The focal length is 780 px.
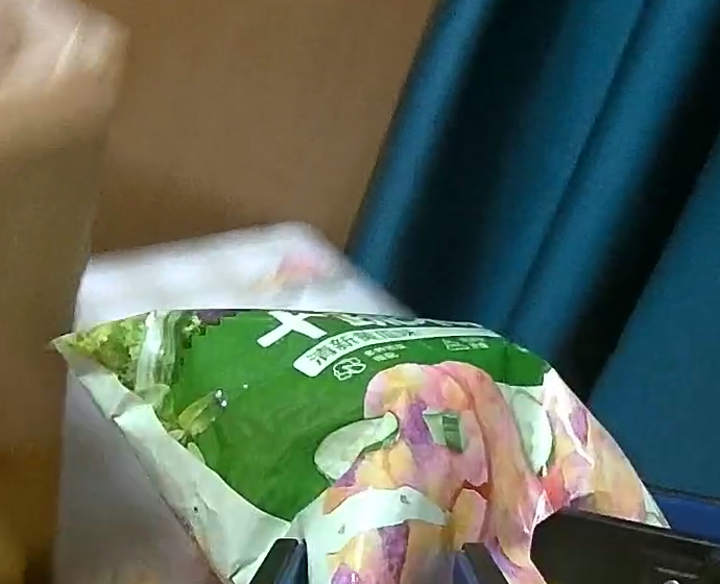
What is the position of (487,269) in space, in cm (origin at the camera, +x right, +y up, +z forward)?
(11.2, 2.0, 68.4)

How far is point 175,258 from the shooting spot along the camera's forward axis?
56.5 centimetres

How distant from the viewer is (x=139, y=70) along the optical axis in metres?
0.66

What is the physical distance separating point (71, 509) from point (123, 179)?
443mm

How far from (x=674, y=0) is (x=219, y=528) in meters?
0.49

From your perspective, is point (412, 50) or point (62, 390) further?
point (412, 50)

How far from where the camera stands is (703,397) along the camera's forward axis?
525 mm

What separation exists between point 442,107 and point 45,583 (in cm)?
48.0

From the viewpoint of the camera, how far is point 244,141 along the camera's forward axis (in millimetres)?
695

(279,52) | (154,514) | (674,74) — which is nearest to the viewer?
(154,514)

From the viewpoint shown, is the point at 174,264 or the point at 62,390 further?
the point at 174,264

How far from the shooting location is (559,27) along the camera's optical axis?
23.64 inches

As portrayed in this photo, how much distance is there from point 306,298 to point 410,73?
230 millimetres

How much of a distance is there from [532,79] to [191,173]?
0.32 metres

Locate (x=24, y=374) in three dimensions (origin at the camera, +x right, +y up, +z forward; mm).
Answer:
(-110, -26, 239)

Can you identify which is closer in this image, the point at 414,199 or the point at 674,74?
the point at 674,74

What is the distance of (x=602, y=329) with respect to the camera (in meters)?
0.60

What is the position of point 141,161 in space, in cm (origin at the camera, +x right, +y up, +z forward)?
(-20.3, 12.4, 70.6)

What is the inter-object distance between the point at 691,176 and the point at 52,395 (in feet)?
1.54

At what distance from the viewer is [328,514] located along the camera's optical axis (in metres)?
0.13

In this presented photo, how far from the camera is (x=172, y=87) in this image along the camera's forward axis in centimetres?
67.0

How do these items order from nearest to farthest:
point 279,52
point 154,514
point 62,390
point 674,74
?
1. point 62,390
2. point 154,514
3. point 674,74
4. point 279,52

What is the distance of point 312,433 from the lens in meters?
0.14
